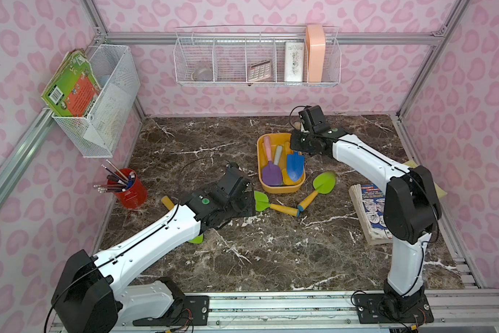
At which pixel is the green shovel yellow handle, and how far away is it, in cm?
(324, 182), 101.3 cm
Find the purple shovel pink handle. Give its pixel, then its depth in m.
(272, 175), 1.016 m
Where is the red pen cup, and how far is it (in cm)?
(131, 192), 88.5 cm
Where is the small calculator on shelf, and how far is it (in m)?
(261, 70), 0.960 m
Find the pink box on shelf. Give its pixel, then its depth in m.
(316, 40), 0.828 m
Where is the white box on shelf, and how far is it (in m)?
(294, 51), 0.936 m
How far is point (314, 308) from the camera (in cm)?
76.1
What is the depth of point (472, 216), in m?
0.891
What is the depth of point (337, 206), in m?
0.952
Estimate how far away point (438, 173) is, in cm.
105.0
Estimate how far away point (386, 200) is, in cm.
53.5
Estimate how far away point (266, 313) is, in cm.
75.9
